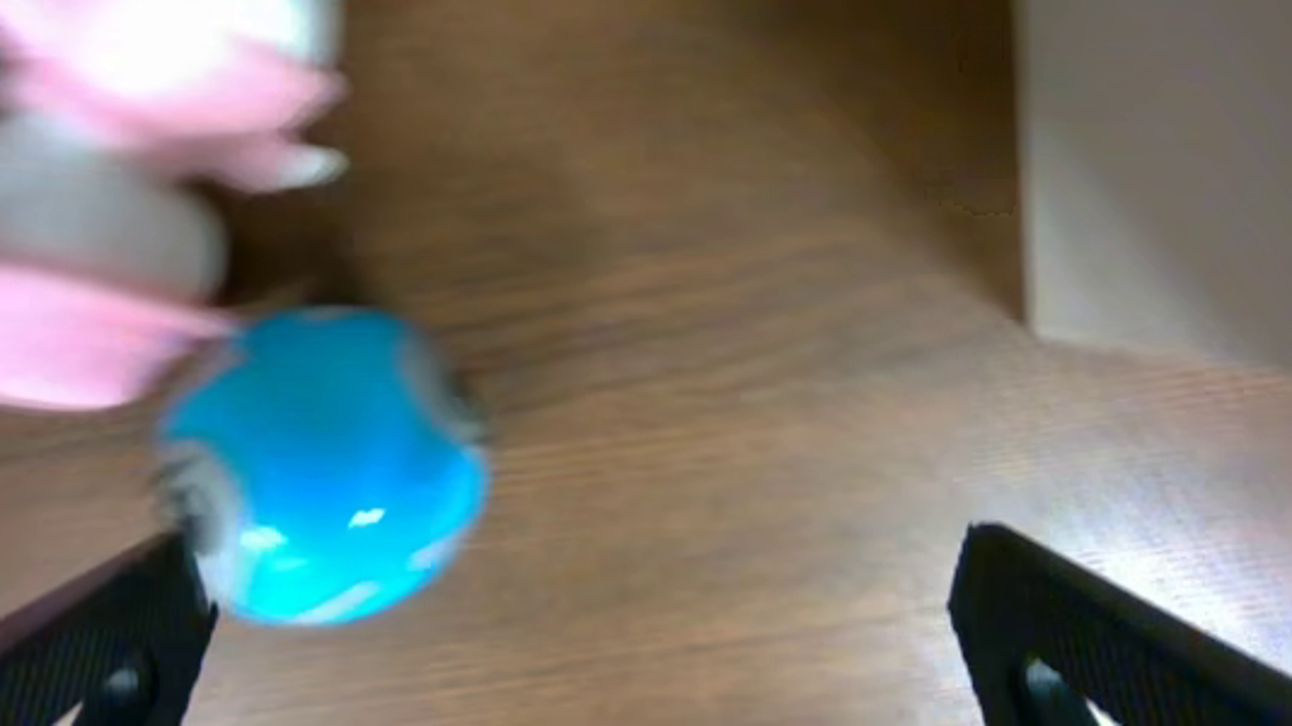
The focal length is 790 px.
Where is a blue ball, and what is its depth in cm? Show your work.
Position in the image: (325, 470)
Endpoints: (264, 319), (387, 606)
Apparent span = √((387 − 264)² + (606 − 319)²) = 312 px
Actual span ≈ 5.5 cm
Distance from the camera = focal length × actual span ÷ apparent span = 790 × 5.5 ÷ 312 = 13.9 cm
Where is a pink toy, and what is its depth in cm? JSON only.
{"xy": [146, 8], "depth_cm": 13.6}
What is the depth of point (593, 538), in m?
0.19
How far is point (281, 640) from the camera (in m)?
0.19
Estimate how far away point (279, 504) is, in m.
0.13
